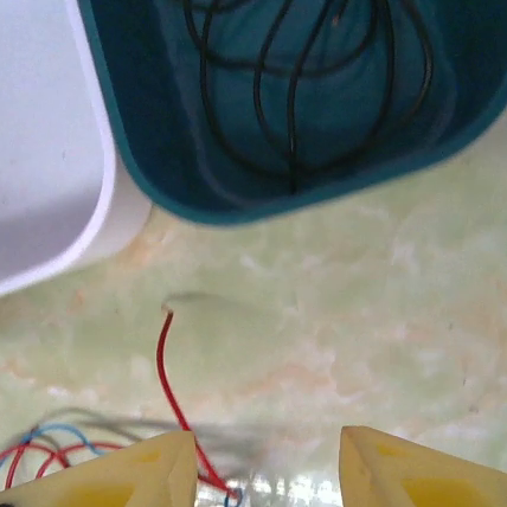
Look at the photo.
<question>How far does the teal plastic tub near (146, 56) sit to either side of the jaws? Give it in meters.</question>
<answer>left 0.060 metres</answer>
<question>Which vertical way does the arm shift, in its camera's picture, to aim straight at the teal plastic tub near (146, 56)?</question>
<answer>up</answer>
<question>Would the gripper still be short of the teal plastic tub near (146, 56) after advancing 0.09 metres in the direction it points? (Y/N)</question>
<answer>Y</answer>
